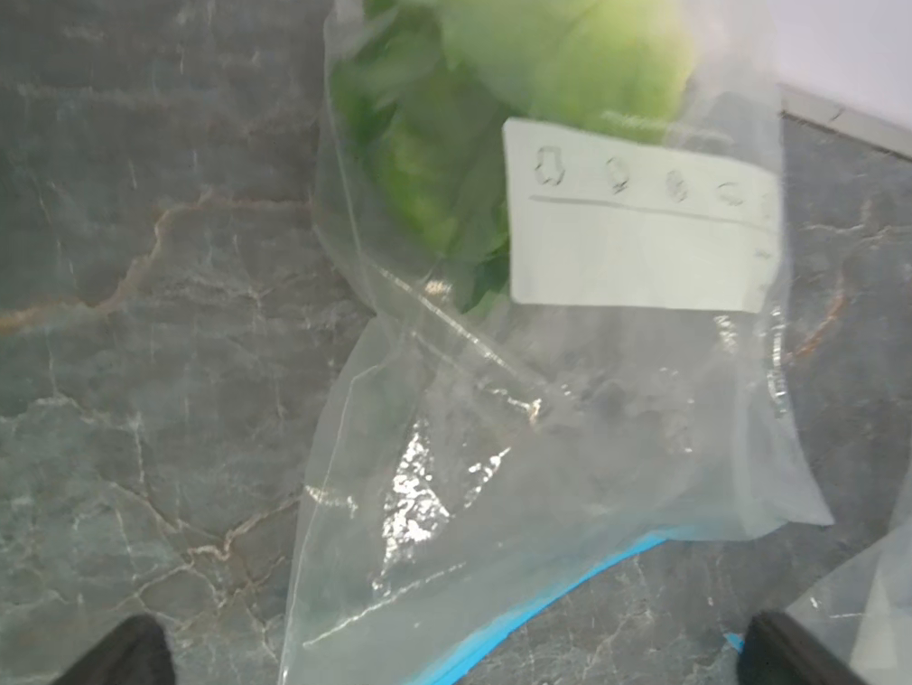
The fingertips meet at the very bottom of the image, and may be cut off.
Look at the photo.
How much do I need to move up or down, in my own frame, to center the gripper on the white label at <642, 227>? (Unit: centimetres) Moving 1.9 centimeters up aligns it.
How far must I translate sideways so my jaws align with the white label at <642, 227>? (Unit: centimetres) I'd say 6.6 centimeters right.
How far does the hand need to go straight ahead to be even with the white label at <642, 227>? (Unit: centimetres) About 12.8 centimeters along the axis.
